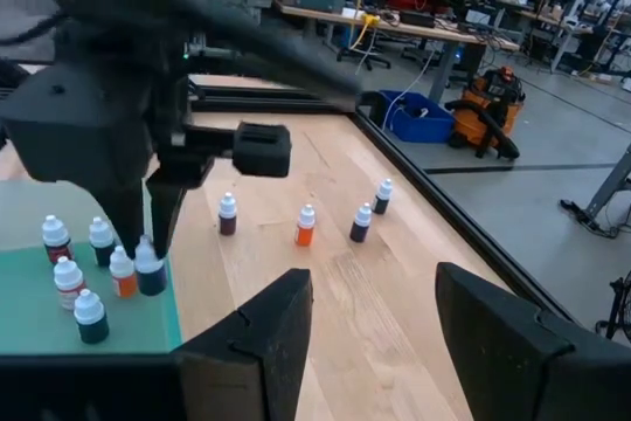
1. Please report the left/right offset of the small food coloring bottle seen at (68,274) from the gripper. (Unit: centimetres) Roughly is fine. Spell it out.
Twenty-one centimetres left.
2. How far must you still advance to be level with the small food coloring bottle seen at (68,274) (centimetres)? Roughly is fine. Spell it out.
Fifteen centimetres.
